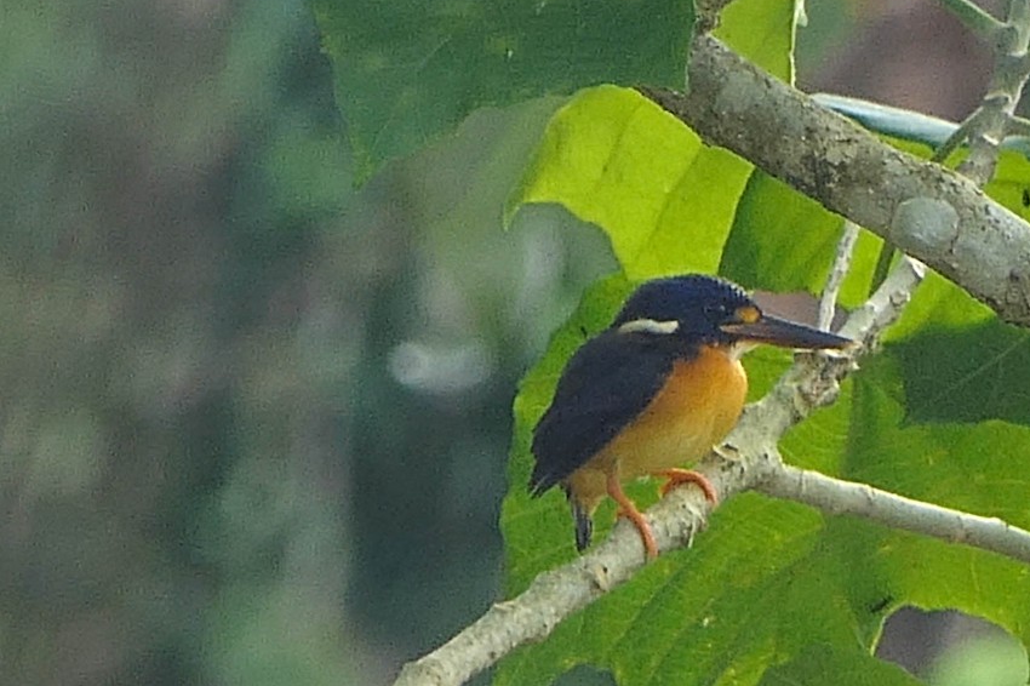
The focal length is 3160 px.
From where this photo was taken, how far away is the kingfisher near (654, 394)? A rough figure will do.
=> Approximately 92 centimeters.
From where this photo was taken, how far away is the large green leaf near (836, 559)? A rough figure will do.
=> Approximately 89 centimeters.
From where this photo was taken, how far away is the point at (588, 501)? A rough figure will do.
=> Approximately 91 centimeters.
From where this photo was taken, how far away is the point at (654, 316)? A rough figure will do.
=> Approximately 93 centimeters.
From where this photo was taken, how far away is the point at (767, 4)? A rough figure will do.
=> Approximately 90 centimeters.
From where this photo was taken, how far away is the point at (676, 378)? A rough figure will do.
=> Approximately 91 centimeters.
